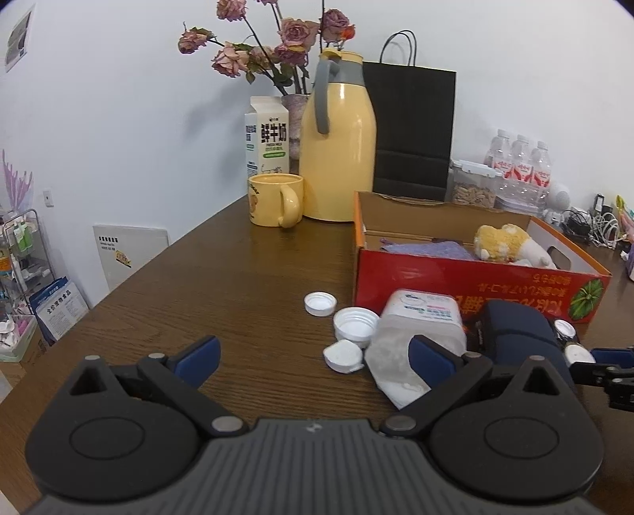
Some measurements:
How wide must the gripper open to fit around the white bottle cap seen at (317, 303) (inches)?
=> 1.2
